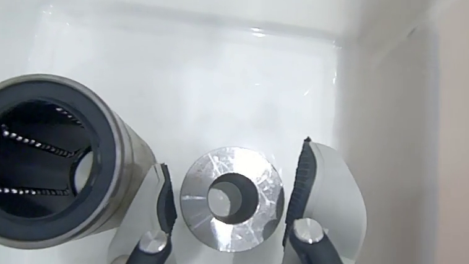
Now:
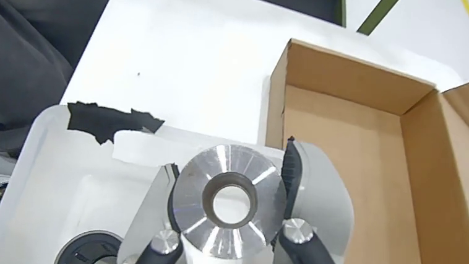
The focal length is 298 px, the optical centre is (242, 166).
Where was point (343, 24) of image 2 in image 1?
out of view
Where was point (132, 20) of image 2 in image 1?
out of view
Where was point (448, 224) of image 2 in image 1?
out of view
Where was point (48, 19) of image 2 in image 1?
out of view
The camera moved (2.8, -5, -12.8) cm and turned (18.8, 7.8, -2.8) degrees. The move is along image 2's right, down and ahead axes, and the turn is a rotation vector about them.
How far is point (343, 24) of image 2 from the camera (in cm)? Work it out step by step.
Same point in image 1: out of view, so can't triangulate
Estimated depth ≈ 74.8 cm
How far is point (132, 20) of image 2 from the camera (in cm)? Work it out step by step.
Same point in image 1: out of view, so can't triangulate
Estimated depth ≈ 38.9 cm
